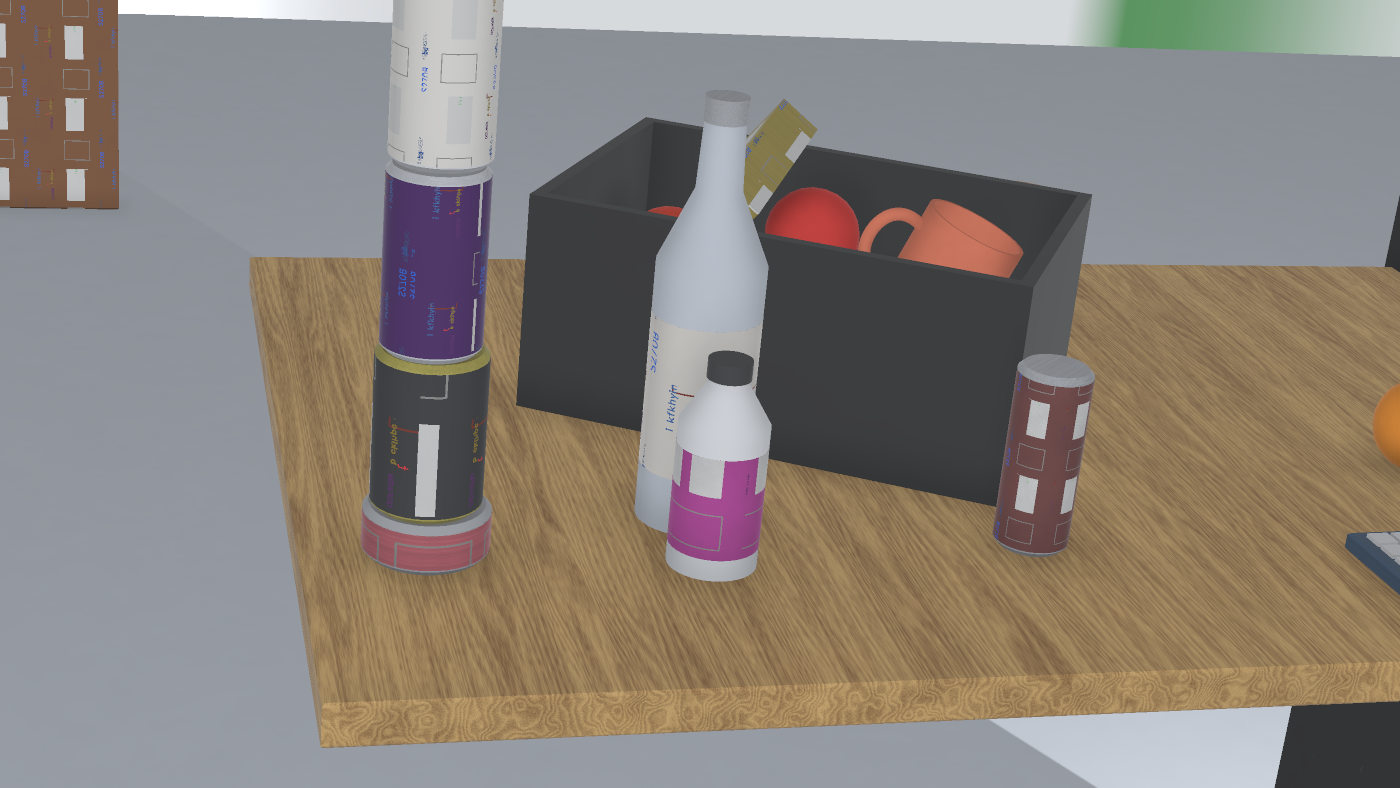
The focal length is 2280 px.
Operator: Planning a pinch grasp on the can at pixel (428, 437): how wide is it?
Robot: The width across the can at pixel (428, 437) works out to 0.07 m.
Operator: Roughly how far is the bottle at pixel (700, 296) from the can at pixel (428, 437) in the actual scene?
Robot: The 3D distance between the bottle at pixel (700, 296) and the can at pixel (428, 437) comes to 0.20 m.
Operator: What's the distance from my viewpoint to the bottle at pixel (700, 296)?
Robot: Relative to the camera, the bottle at pixel (700, 296) sits at a depth of 1.50 m.
